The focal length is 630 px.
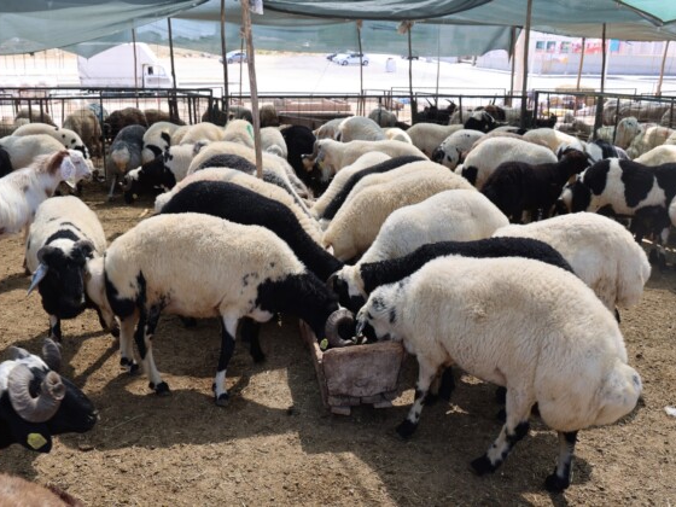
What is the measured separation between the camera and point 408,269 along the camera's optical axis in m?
5.23

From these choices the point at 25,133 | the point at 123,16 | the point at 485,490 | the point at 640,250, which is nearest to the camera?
the point at 485,490

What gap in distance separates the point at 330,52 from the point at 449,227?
16225 millimetres

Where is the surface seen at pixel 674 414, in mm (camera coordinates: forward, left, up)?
(5071, -2586, -1245)

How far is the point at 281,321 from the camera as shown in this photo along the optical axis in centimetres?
645

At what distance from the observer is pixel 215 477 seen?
4.03m

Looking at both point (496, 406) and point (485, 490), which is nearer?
point (485, 490)

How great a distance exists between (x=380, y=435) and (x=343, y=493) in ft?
2.37

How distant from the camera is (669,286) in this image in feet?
26.2

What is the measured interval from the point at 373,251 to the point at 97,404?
2.79 meters

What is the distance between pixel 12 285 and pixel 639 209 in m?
8.32

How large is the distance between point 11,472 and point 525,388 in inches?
132

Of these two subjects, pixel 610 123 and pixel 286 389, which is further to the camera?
pixel 610 123

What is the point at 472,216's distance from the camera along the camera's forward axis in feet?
20.6

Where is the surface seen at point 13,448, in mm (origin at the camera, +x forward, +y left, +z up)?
(4206, 2249, -1355)

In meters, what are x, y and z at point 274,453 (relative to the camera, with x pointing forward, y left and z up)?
(4.31, 0.44, -1.38)

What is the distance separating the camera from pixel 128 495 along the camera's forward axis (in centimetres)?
383

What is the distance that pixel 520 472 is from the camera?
4.28 m

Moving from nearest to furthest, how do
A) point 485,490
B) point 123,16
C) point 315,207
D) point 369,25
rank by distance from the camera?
1. point 485,490
2. point 315,207
3. point 123,16
4. point 369,25

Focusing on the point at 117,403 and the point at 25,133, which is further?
the point at 25,133

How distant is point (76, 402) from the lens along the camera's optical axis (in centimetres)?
337

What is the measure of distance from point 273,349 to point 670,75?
53.4 meters

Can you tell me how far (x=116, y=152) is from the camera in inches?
471
